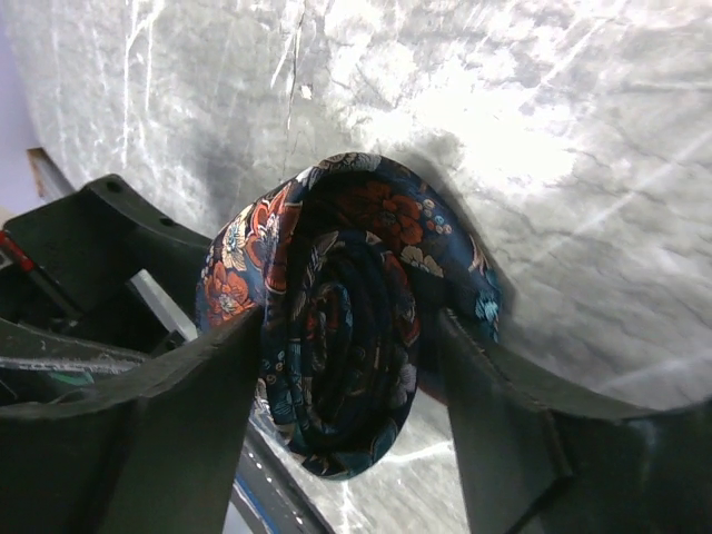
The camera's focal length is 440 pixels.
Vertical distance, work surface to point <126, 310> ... 6.2 cm
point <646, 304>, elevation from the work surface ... 0.0 cm
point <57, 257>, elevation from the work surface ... 8.3 cm
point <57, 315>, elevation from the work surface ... 9.2 cm
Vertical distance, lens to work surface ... 11.2 cm
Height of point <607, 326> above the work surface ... 0.0 cm
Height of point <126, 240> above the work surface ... 5.2 cm
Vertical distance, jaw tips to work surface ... 2.6 cm
